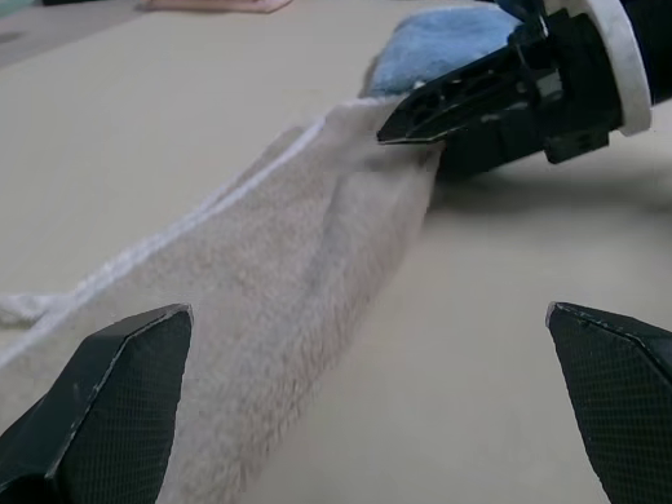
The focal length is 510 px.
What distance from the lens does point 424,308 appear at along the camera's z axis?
0.201m

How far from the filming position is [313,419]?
159 mm

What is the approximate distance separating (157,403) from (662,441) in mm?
74

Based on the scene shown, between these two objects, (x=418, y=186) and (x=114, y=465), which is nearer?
(x=114, y=465)

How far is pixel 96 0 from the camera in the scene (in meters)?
0.766

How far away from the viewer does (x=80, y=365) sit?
0.224ft

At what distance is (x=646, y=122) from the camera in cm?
21.4

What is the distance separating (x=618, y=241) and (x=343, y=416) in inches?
6.39

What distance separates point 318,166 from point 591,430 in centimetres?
20.4

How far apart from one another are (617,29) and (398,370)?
0.158 meters

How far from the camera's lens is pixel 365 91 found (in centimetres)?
39.4

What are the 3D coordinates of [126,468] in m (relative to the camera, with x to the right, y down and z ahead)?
(-0.029, 0.030, 0.068)

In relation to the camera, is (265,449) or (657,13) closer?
(265,449)

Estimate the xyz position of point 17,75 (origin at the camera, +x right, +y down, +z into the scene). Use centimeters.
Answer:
(-29.7, -16.5, 47.0)

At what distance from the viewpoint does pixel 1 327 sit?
0.197 metres

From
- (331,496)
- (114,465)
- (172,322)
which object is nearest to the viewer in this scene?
(114,465)

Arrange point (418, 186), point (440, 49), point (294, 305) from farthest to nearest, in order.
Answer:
point (440, 49)
point (418, 186)
point (294, 305)

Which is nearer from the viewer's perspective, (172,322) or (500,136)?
(172,322)

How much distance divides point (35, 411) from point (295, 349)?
116 mm

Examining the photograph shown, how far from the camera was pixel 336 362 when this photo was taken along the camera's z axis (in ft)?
0.583

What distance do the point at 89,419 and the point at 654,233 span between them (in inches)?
10.23

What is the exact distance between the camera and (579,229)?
0.245 meters

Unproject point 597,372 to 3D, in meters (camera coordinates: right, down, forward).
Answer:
(0.044, 0.020, 0.085)
